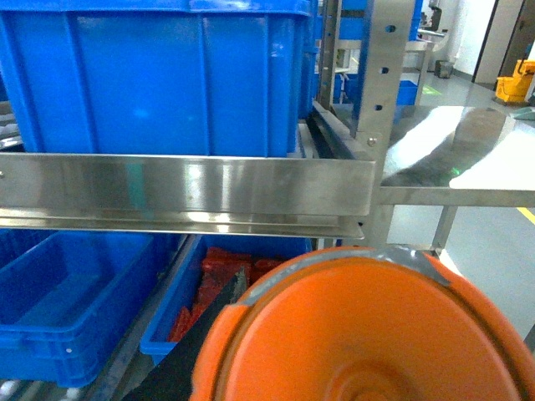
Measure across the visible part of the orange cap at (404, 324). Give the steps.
Real span ≈ 7.6 cm
Endpoints: (214, 324), (509, 324)
Span in pixels = 509 - 214 = 295 px
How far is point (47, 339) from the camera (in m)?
0.667
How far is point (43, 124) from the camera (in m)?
0.381
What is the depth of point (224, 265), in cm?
100.5
